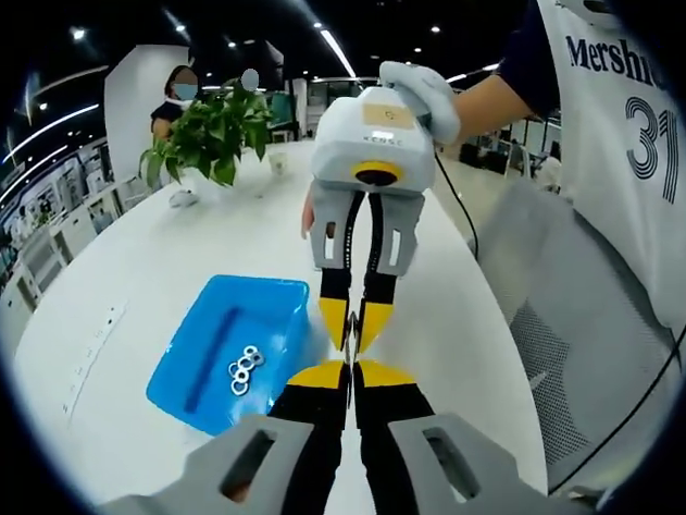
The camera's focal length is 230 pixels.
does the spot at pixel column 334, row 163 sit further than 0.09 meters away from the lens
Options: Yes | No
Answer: Yes
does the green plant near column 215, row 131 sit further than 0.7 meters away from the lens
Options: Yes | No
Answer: No
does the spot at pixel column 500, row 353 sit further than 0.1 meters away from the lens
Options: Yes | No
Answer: Yes
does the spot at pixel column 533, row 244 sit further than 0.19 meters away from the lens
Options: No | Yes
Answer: Yes
